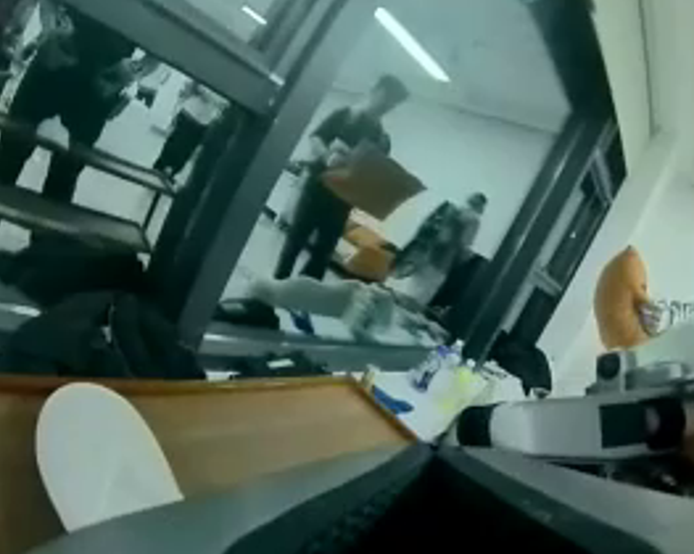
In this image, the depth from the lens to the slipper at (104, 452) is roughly 0.30 m.
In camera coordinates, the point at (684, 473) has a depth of 0.15 m.
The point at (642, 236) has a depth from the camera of 2.57 m.
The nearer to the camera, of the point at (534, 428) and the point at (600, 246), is the point at (534, 428).
